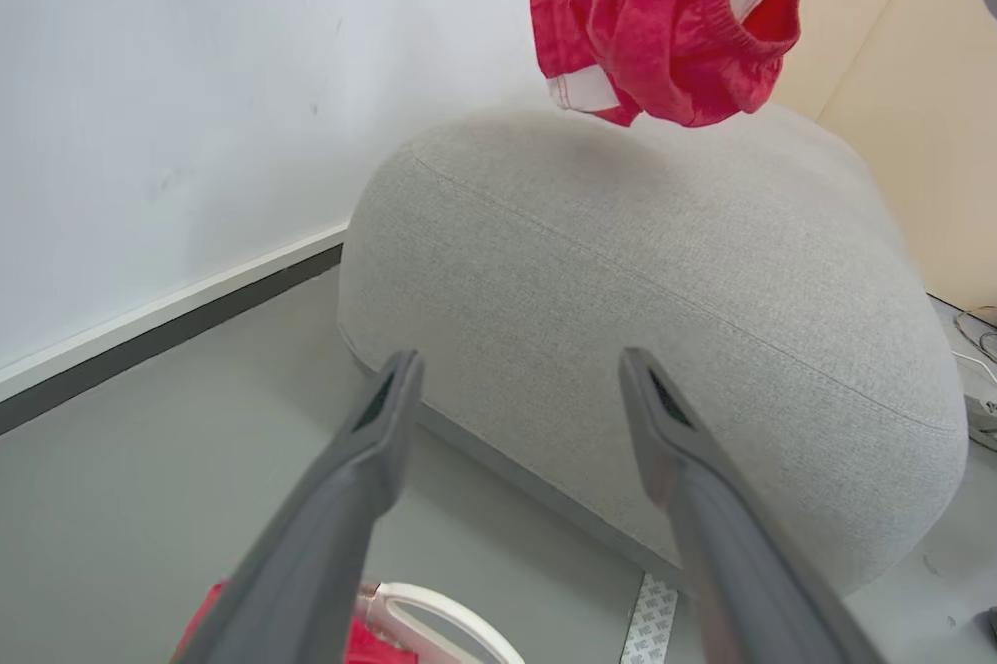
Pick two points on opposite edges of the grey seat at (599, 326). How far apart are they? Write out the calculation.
Actual size: about 54.6 cm
Opposite edges: (338, 296), (956, 367)
Size in pixels = sqrt((956 - 338)^2 + (367 - 296)^2) = 622 px
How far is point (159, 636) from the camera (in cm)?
37.3
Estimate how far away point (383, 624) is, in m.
0.319
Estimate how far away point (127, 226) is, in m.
0.469
